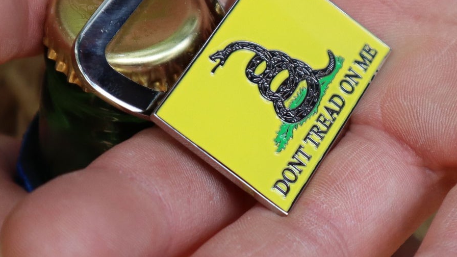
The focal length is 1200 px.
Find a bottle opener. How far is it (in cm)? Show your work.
Pixel: (244, 72)
Endpoints: (96, 13), (348, 114)
Span in pixels = sqrt((348 - 96)^2 + (114 - 13)^2) = 271 px
True span ≈ 4.5 cm
Depth = focal length * true span / span in pixels = 1200 * 4.5 / 271 = 19.9 cm
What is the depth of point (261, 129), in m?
0.20
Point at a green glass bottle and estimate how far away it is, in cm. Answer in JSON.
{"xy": [128, 54], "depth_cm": 19.4}
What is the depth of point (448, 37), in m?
0.21
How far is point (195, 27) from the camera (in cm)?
20.0
